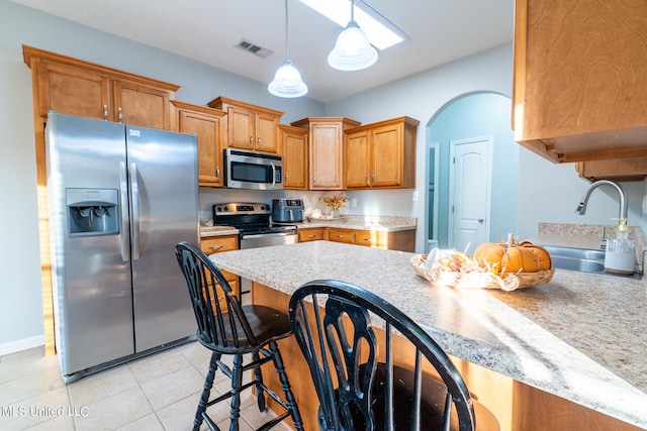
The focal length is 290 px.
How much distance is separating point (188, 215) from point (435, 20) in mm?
2652

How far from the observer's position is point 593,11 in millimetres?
614

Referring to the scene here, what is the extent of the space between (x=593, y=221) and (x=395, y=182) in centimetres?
179

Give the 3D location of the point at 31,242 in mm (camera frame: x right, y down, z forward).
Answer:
(-2393, 224, 2395)

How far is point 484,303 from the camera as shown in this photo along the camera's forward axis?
2.51 feet

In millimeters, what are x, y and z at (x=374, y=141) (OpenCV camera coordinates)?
(643, -930, 3678)

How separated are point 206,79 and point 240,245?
1961 millimetres

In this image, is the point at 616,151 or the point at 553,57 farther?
the point at 616,151

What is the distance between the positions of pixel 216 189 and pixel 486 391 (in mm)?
3239

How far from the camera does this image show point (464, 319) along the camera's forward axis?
67 centimetres

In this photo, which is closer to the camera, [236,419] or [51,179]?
[236,419]

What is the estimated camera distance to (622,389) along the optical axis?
0.42 metres

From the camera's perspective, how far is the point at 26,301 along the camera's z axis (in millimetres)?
2389

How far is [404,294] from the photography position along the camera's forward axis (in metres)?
0.84

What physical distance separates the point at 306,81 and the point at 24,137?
2.81 meters

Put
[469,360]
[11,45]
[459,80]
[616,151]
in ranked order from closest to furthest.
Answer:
[469,360]
[616,151]
[11,45]
[459,80]

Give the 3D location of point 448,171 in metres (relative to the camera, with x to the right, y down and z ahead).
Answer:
(2.15, -0.77, 5.03)

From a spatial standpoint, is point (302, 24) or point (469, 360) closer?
point (469, 360)

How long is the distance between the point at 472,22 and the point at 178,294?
11.1ft

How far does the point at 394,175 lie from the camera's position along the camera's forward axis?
3484 mm

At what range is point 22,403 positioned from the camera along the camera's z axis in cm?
171

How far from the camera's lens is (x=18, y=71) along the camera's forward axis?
230cm

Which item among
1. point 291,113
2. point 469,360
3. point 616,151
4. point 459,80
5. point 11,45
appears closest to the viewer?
point 469,360
